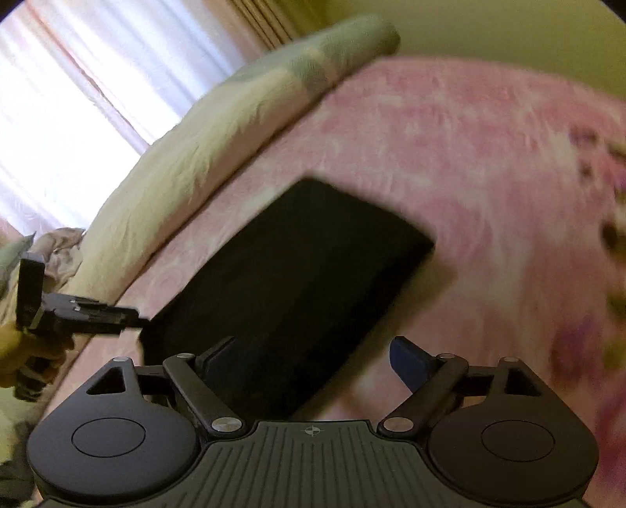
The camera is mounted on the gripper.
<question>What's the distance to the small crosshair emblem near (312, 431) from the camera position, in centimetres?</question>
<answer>5.5 centimetres</answer>
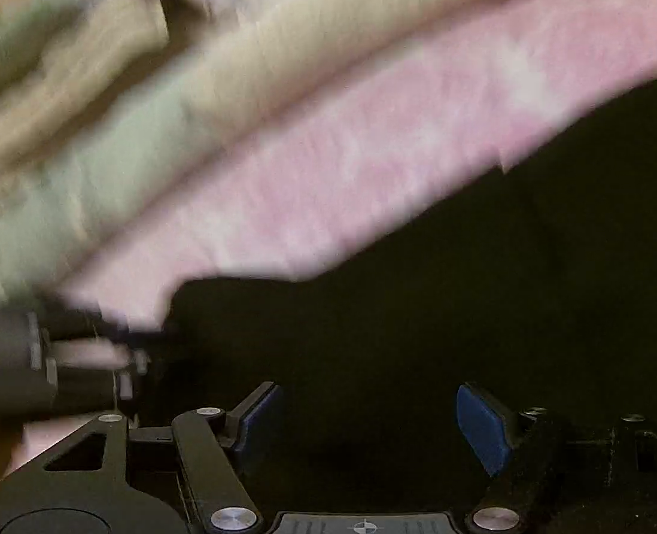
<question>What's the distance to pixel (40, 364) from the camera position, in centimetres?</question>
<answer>20.6 centimetres</answer>
